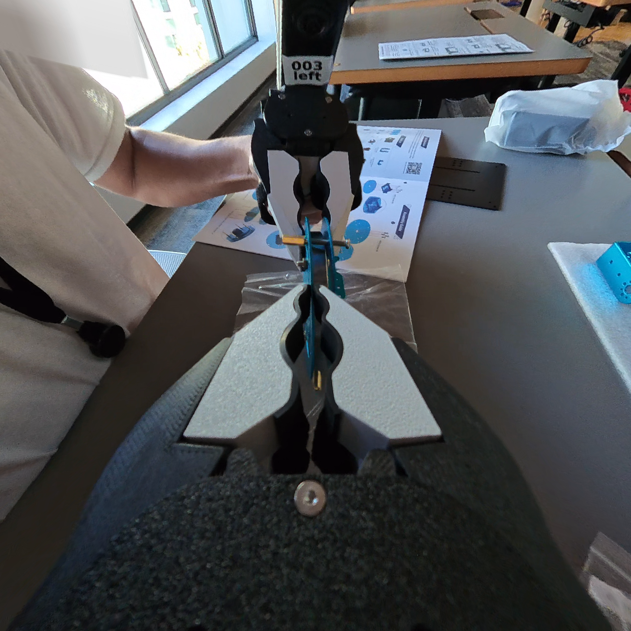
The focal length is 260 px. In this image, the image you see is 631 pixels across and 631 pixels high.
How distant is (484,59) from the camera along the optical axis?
76.3 cm

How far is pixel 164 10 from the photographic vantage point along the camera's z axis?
2153mm

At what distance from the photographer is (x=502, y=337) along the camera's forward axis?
9.39 inches

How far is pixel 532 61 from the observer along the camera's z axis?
72.1 centimetres

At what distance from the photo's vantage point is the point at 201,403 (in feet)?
0.237

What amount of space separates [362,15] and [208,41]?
2.203 metres

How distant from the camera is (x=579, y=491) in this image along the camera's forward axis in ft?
0.553

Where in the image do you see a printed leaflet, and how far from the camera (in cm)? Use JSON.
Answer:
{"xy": [392, 191], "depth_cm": 38.7}

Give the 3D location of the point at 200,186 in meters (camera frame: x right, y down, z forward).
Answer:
(-0.153, -0.172, 0.353)

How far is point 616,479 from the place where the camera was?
6.72 inches

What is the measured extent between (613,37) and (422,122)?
560.2cm

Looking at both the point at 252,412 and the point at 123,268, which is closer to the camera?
the point at 252,412

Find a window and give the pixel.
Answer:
(191,44)

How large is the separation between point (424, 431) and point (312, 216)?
0.255m

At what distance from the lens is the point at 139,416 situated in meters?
0.222

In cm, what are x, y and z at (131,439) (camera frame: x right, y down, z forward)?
(-4.4, 3.0, 6.4)

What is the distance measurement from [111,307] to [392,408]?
28.9cm

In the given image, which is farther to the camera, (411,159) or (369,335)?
(411,159)

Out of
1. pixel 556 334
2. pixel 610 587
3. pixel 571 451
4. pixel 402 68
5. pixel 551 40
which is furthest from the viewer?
pixel 551 40
